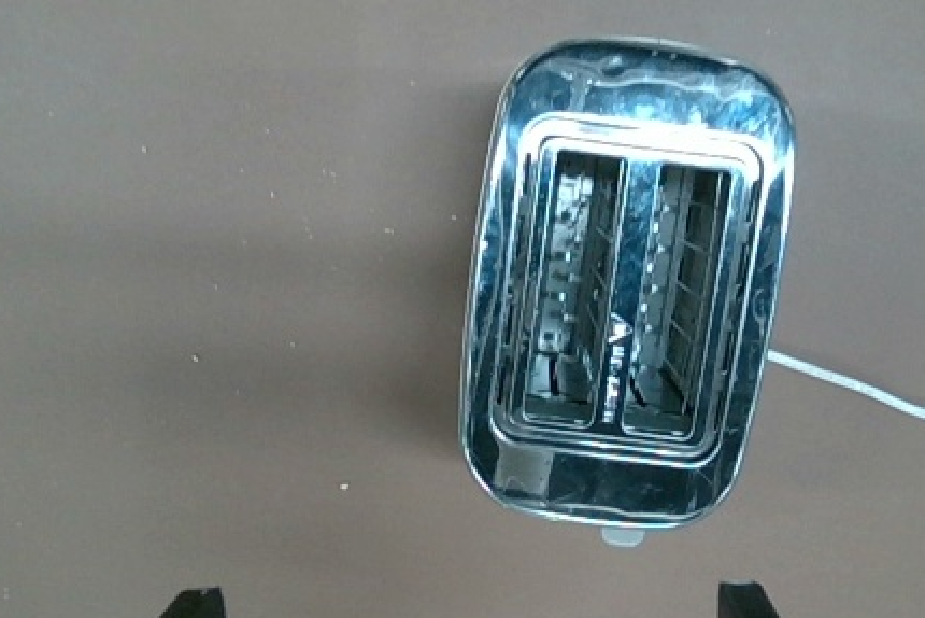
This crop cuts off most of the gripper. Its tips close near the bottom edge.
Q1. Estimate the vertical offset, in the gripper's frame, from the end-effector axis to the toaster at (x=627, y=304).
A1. 2.6 cm up

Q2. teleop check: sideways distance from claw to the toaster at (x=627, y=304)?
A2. 6.3 cm to the right

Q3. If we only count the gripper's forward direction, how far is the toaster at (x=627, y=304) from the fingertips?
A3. ~25.8 cm

